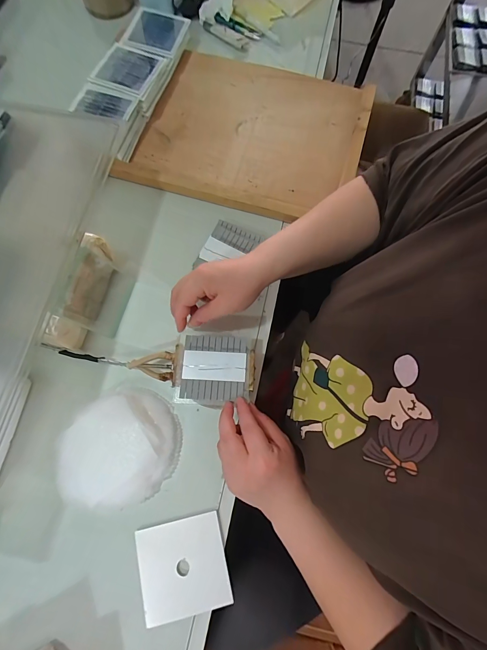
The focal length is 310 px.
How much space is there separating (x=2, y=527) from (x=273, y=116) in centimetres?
72.0

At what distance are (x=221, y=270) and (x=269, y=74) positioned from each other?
0.470m

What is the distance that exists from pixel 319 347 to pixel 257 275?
10.4cm

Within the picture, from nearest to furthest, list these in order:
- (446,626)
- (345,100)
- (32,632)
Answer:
1. (446,626)
2. (32,632)
3. (345,100)

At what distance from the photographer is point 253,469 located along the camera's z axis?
0.324 meters

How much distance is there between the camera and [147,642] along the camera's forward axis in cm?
34.3

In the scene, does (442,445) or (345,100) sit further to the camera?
(345,100)

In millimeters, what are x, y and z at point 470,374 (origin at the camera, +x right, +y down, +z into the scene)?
(147, 32, 203)

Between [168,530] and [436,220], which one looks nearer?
[436,220]

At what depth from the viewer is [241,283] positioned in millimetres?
349

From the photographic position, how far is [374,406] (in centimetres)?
26.1

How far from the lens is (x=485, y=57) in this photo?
1230mm

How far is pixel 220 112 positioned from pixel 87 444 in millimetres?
570

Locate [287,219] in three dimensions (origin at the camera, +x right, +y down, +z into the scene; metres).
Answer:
(0.068, -0.163, 0.487)

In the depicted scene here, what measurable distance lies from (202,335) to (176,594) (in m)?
0.296

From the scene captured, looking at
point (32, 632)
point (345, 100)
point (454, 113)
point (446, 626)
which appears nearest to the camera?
point (446, 626)

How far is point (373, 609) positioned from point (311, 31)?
3.576 ft

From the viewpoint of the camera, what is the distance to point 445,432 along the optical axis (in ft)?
0.697

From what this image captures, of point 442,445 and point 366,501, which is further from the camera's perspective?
point 366,501

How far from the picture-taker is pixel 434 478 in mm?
210

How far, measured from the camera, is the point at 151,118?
550mm

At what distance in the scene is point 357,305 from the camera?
0.973 feet

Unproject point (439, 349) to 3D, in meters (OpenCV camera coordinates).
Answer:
(0.140, 0.018, 0.224)
